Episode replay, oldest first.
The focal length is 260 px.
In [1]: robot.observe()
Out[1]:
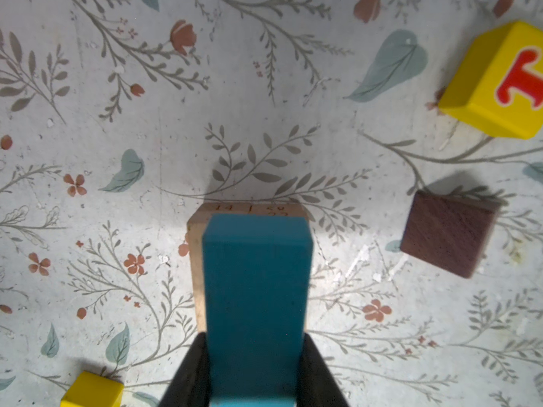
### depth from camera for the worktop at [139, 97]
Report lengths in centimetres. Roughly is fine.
12

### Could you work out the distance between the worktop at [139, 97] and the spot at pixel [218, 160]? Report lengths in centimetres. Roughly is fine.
5

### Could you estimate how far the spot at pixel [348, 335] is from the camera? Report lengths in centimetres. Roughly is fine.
15

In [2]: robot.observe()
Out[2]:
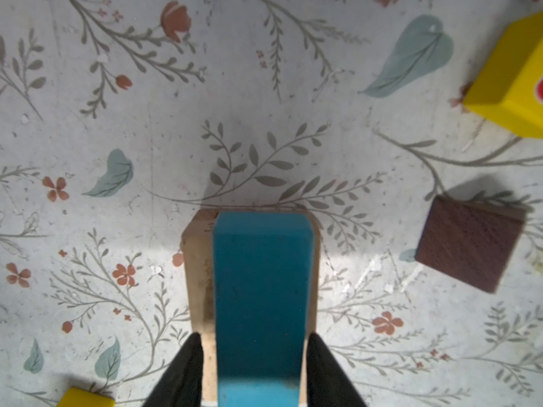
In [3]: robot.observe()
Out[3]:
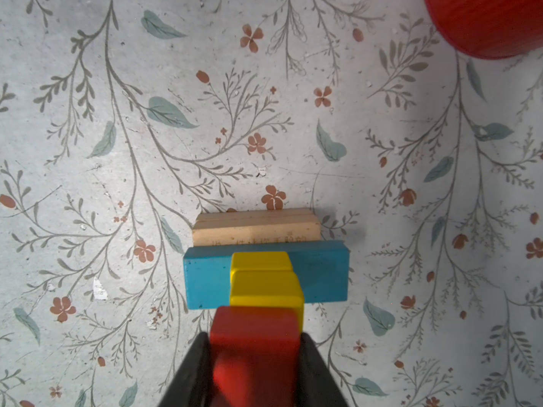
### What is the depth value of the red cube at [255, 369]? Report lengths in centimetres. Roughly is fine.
8

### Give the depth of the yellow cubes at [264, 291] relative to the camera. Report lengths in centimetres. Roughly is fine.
10

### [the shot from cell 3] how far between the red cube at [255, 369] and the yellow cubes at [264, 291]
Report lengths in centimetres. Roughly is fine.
3

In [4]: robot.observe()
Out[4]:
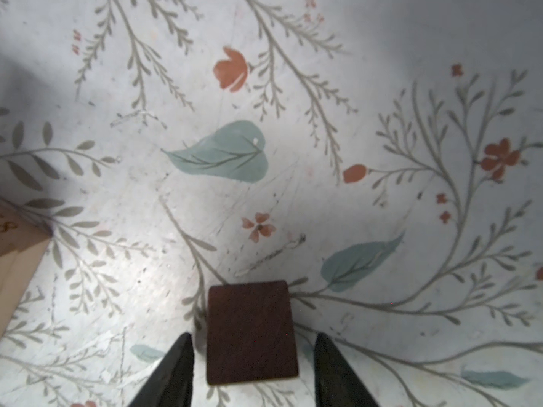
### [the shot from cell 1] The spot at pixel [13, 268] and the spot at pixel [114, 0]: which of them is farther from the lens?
spot at pixel [13, 268]

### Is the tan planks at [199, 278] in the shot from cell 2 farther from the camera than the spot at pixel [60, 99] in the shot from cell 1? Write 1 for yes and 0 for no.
0

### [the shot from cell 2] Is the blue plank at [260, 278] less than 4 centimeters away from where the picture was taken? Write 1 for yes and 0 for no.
0

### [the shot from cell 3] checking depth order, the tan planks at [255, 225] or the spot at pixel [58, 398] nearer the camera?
tan planks at [255, 225]

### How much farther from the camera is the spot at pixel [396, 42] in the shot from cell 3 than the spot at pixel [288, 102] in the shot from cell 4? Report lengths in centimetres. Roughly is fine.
8

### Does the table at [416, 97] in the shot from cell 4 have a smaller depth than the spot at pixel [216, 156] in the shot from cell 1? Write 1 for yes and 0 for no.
1

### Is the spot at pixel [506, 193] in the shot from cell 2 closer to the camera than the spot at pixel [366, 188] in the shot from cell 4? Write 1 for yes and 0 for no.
0

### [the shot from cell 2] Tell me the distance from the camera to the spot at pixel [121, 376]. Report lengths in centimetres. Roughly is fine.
15

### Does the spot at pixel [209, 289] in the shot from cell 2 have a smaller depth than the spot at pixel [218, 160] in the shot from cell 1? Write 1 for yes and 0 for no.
1

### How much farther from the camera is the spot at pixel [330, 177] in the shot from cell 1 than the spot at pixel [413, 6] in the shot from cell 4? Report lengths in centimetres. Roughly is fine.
4

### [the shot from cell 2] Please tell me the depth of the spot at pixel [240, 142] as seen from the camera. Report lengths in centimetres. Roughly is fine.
11

